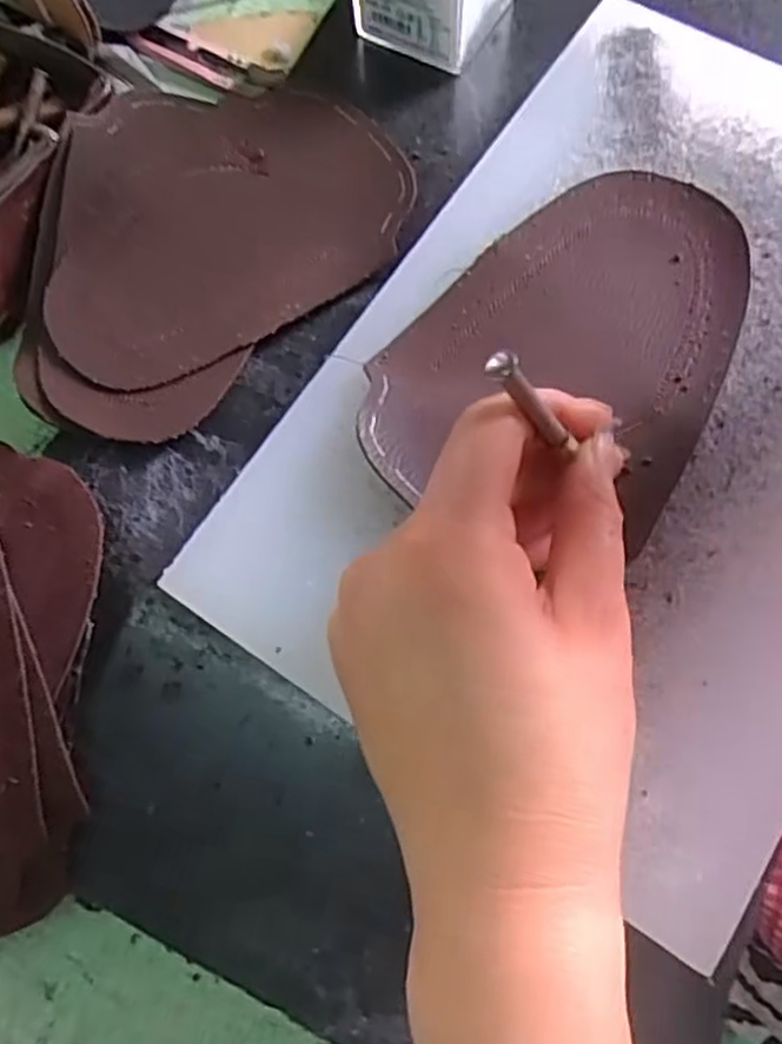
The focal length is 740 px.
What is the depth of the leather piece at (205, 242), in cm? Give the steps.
Edges: (58, 209), (411, 209)
Real size ≈ 14.5 cm
Size in pixels = 411 - 58 = 353 px
Distance from the camera = focal length × real size / size in pixels = 740 × 14.5 / 353 = 30.4 cm
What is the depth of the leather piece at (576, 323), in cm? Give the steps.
Edges: (713, 197), (627, 557)
Real size ≈ 12.7 cm
Size in pixels = √((713 - 627)² + (557 - 197)²) = 370 px
Distance from the camera = focal length × real size / size in pixels = 740 × 12.7 / 370 = 25.4 cm
